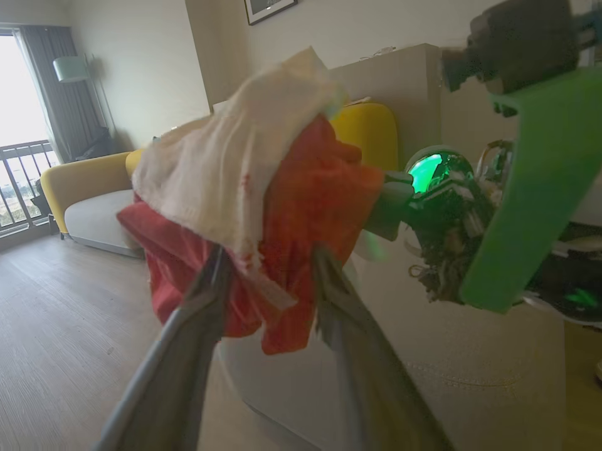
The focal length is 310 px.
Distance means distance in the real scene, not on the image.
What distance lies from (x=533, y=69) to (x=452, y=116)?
162.0 cm

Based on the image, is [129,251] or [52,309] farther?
[129,251]

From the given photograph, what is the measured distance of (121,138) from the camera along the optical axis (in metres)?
2.950

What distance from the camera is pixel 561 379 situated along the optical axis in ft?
1.367

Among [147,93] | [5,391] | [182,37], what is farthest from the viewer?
[147,93]

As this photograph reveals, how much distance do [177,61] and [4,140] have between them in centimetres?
198.8

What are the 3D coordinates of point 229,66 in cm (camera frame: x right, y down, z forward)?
(-54.6, -122.0, 227.9)

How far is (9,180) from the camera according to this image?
104.83 inches

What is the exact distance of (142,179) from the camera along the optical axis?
0.128 metres

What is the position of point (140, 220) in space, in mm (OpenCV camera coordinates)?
(-69, -2, 127)

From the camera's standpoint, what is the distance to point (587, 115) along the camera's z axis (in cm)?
9.3

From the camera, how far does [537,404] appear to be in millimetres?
361

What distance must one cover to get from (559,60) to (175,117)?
262.5cm

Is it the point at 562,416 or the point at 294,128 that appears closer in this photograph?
the point at 294,128

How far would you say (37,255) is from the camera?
2232 mm

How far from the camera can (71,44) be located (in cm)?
283.3

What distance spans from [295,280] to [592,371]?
0.995 meters

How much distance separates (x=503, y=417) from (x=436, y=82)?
140.8 centimetres

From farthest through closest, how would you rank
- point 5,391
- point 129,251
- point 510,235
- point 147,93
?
point 147,93 → point 129,251 → point 5,391 → point 510,235

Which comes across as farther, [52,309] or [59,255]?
[59,255]

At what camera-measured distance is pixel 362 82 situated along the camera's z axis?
4.787 feet

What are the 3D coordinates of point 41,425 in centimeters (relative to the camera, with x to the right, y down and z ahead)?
(-69.9, 54.5, 76.3)

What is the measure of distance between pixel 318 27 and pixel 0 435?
91.53 inches
